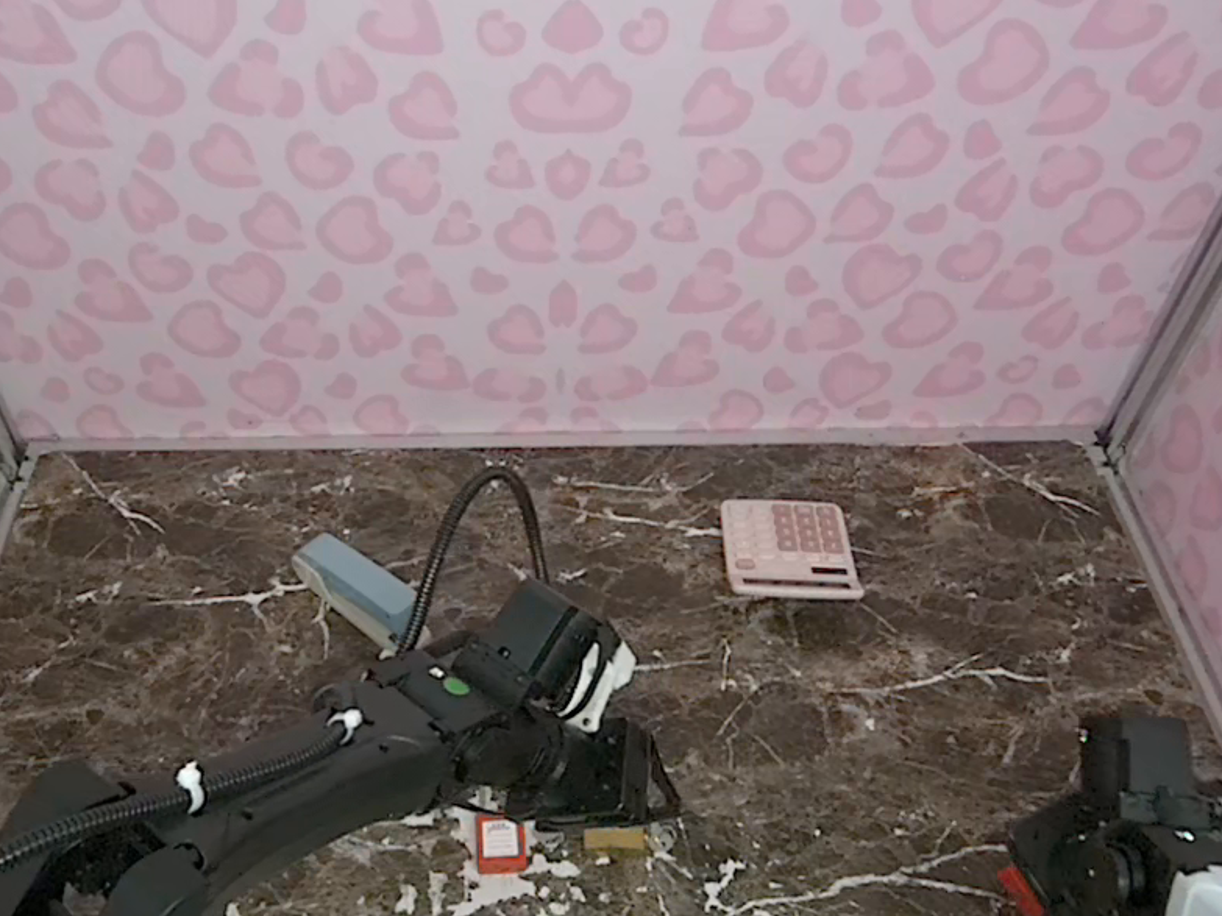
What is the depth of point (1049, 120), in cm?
99.4
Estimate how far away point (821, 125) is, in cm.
100.4
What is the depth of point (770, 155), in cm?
102.6
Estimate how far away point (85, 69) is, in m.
0.955
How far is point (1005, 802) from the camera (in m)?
0.969
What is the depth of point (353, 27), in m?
0.936
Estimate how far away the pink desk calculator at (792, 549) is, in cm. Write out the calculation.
Real span ≈ 12.6 cm
Edges: (726, 544), (857, 554)
Span in the image = √((857 − 726)² + (554 − 544)²) = 131 px
Focal length ≈ 1170 px
Distance from the camera = focal length × real span ÷ span in the image = 1170 × 12.6 ÷ 131 = 112.5 cm
